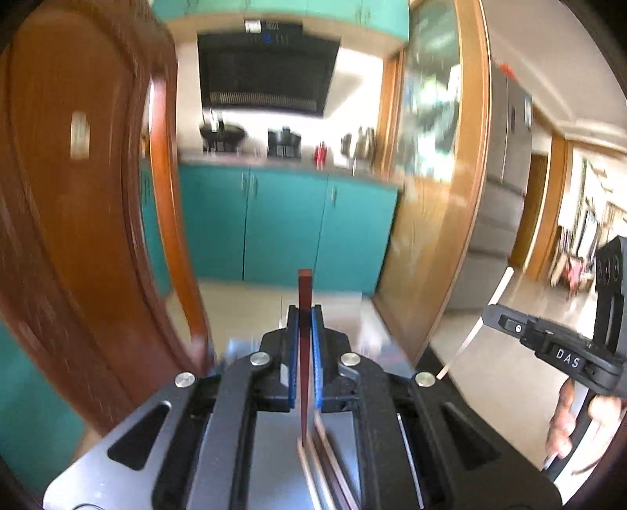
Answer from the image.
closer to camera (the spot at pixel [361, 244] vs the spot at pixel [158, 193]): The spot at pixel [158, 193].
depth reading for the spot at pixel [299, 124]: 1.59 meters.
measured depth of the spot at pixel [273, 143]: 1.39 meters.
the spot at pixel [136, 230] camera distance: 0.19 meters.
